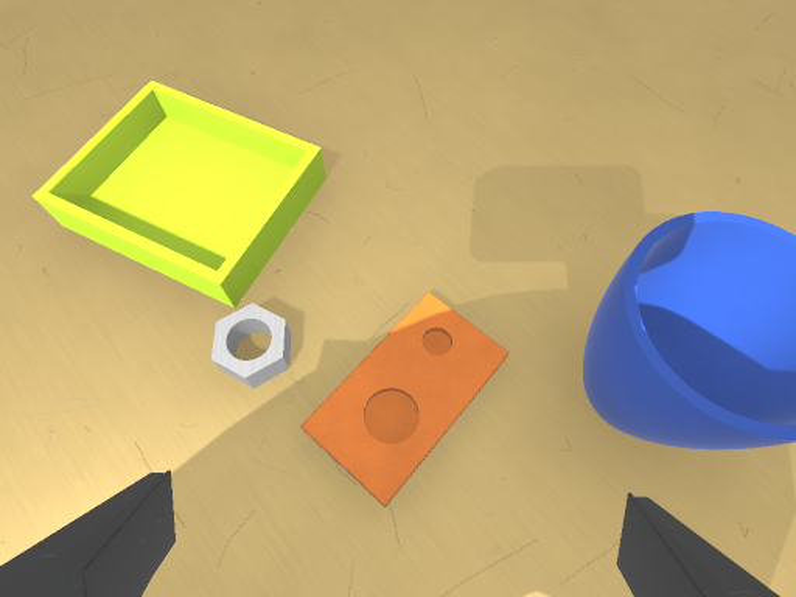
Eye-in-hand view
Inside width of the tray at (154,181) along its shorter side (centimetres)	6.7
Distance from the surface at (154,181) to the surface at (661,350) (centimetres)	22.6
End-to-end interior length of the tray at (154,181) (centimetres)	8.2
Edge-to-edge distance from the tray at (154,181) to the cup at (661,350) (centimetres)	12.7
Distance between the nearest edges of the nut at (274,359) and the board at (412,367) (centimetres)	2.1
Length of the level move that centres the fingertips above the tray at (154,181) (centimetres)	16.1
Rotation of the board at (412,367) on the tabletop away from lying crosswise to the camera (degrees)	49
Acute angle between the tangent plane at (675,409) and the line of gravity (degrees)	2
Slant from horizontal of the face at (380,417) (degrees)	0
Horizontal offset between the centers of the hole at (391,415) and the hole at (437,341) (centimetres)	3.3
